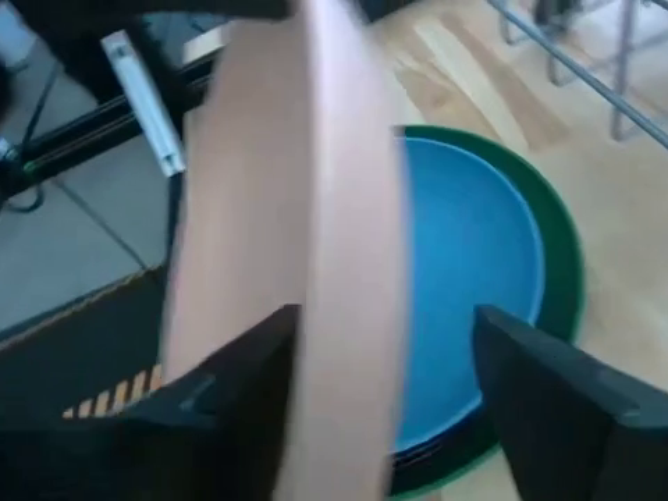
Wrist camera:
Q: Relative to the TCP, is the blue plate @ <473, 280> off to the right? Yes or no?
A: yes
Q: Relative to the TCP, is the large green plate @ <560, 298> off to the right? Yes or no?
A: yes
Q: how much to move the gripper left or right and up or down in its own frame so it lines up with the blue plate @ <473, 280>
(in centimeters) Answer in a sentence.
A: The alignment correction needed for the blue plate @ <473, 280> in the gripper's frame is 4.8 centimeters right and 4.3 centimeters down.
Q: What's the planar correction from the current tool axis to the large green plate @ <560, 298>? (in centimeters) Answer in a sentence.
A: Aligning the claw with the large green plate @ <560, 298> in the tool frame takes 8.7 centimeters right and 4.6 centimeters down.
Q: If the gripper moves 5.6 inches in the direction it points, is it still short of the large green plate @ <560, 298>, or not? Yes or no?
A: no
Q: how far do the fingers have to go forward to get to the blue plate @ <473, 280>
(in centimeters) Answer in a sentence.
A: Moving straight along its axis, the tool tip reaches the level of the blue plate @ <473, 280> after 11.7 centimeters.
